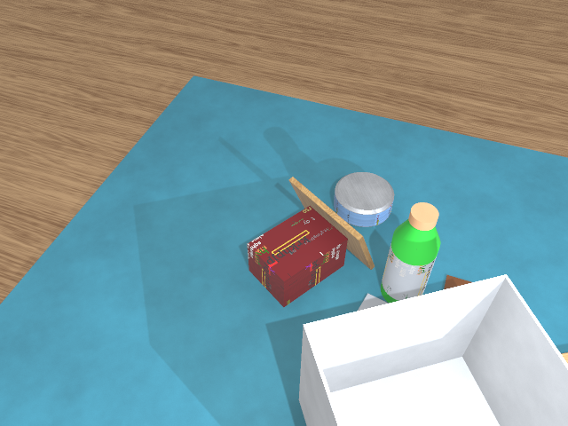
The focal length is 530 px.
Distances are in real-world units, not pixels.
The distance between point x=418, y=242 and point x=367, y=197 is 0.177 m.
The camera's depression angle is 48 deg.
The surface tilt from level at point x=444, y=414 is 0 deg.
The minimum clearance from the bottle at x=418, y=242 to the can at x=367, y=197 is 0.081 m.
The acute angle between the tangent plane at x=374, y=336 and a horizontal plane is 90 deg.
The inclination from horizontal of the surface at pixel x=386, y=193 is 1 deg.
